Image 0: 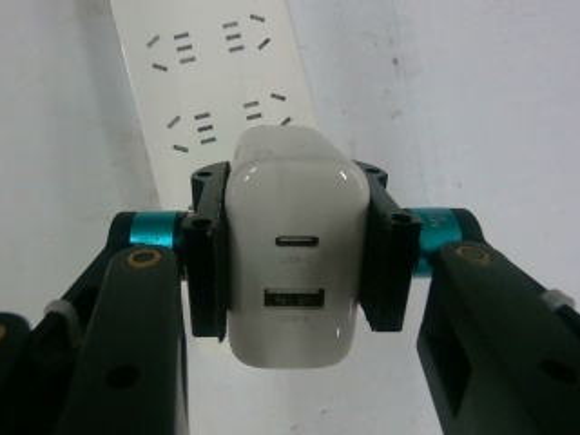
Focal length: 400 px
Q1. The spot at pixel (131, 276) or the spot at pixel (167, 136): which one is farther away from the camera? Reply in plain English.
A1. Comparing the spot at pixel (167, 136) and the spot at pixel (131, 276), the more distant object is the spot at pixel (167, 136).

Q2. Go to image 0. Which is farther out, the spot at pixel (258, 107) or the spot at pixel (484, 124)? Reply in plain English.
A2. Ranking the spot at pixel (258, 107) and the spot at pixel (484, 124) by depth, the farther comes out as the spot at pixel (484, 124).

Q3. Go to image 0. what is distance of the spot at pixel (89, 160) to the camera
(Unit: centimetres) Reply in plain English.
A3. The camera sees the spot at pixel (89, 160) at a depth of 21.2 centimeters.

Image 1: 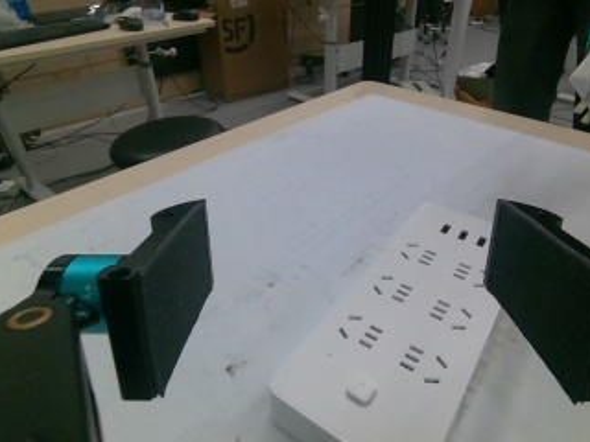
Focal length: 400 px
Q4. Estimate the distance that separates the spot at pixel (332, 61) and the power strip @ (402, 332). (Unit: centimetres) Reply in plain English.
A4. The spot at pixel (332, 61) and the power strip @ (402, 332) are 226.8 centimeters apart.

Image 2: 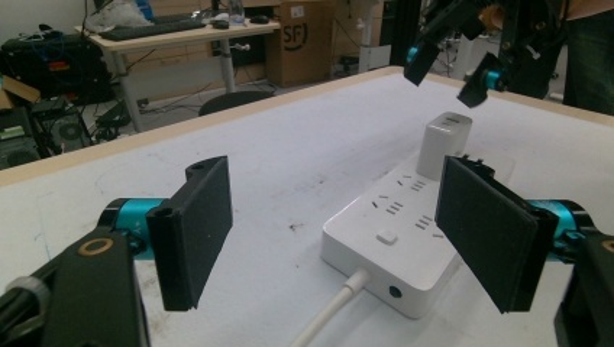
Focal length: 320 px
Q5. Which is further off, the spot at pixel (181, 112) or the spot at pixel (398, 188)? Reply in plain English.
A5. Given the spot at pixel (181, 112) and the spot at pixel (398, 188), the farther one from the lens is the spot at pixel (181, 112).

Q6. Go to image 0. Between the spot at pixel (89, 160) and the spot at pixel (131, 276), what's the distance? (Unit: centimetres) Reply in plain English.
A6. The distance from the spot at pixel (89, 160) to the spot at pixel (131, 276) is 17.5 centimeters.

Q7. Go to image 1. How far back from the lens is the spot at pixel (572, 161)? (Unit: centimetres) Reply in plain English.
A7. As far as I can tell, the spot at pixel (572, 161) is 45.8 centimeters from the camera.

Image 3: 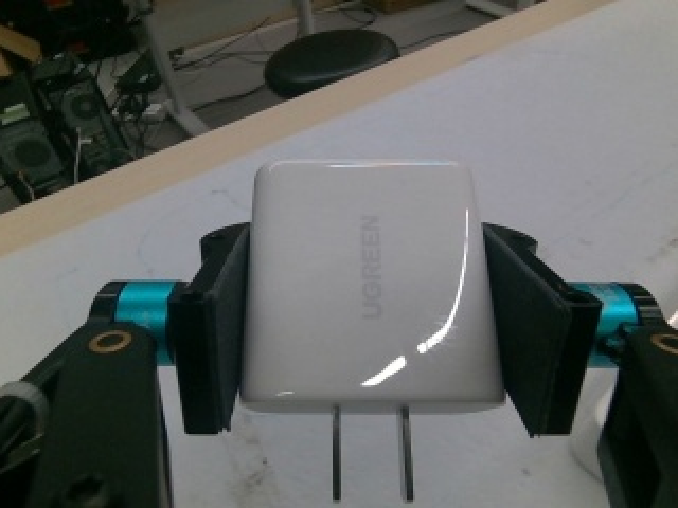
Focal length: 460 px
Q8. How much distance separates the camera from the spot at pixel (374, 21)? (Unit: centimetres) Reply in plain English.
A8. The spot at pixel (374, 21) has a depth from the camera of 232.4 centimeters.

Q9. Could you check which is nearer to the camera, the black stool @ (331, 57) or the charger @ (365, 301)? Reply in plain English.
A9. Of the black stool @ (331, 57) and the charger @ (365, 301), the shallower in depth is the charger.

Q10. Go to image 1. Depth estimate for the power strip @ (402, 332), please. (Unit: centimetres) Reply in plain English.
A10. The depth of the power strip @ (402, 332) is 22.9 centimeters.

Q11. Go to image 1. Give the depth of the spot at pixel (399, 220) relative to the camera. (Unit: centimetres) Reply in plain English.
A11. Looking through the camera, the spot at pixel (399, 220) is about 37.0 centimeters away.

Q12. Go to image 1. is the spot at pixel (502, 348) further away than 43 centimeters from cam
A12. No

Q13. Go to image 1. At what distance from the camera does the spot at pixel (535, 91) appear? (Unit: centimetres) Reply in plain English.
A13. From where the picture was taken, the spot at pixel (535, 91) is about 114.9 centimeters away.

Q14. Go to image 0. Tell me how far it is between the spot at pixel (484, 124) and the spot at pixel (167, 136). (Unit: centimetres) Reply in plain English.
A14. A straight line from the spot at pixel (484, 124) to the spot at pixel (167, 136) would be 18.8 centimeters long.

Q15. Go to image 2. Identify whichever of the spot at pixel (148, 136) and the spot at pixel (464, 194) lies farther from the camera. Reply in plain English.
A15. Of the spot at pixel (148, 136) and the spot at pixel (464, 194), the more distant from the viewpoint is the spot at pixel (148, 136).

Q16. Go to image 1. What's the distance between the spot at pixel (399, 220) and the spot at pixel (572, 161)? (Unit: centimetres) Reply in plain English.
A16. The 3D distance between the spot at pixel (399, 220) and the spot at pixel (572, 161) comes to 25.9 centimeters.

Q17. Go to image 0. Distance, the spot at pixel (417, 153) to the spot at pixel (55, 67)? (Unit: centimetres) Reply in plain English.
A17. The 3D distance between the spot at pixel (417, 153) and the spot at pixel (55, 67) comes to 21.6 centimeters.

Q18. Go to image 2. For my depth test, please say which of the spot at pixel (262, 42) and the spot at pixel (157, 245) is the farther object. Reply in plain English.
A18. Comparing how far the spot at pixel (262, 42) and the spot at pixel (157, 245) are from the camera, the farther is the spot at pixel (262, 42).

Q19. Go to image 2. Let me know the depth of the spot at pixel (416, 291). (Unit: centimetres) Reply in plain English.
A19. The camera's distance to the spot at pixel (416, 291) comes out to 19.1 centimeters.

